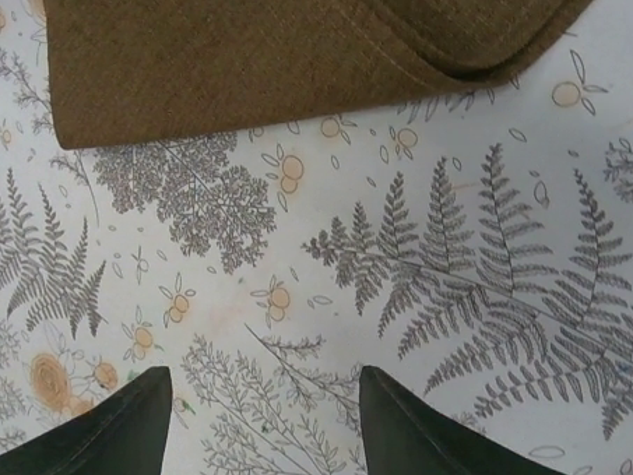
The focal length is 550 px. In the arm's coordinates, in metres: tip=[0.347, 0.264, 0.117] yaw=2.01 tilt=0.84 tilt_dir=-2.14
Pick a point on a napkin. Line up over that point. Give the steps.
Napkin: pixel (282, 37)
Spot straight below the gripper: (388, 315)
Offset right in the image: about -0.047 m
Offset up in the image: about 0.115 m
Image right, in the arm's axes = (cos(yaw), sin(yaw)) = (cos(2.01), sin(2.01)) = (-0.425, 0.905)
Image up, in the arm's axes = (-sin(yaw), cos(yaw)) = (-0.905, -0.425)
Move = offset right * image right + offset up * image up = -0.047 * (-0.425, 0.905) + 0.115 * (-0.905, -0.425) = (-0.084, -0.091) m
Goal = tip + move = (0.347, 0.264) + (-0.084, -0.091) = (0.263, 0.173) m
Length of the move = sqrt((-0.084)^2 + (-0.091)^2) = 0.124 m
Lined up to begin with (within 0.02 m)? 0.124 >= 0.02, so no
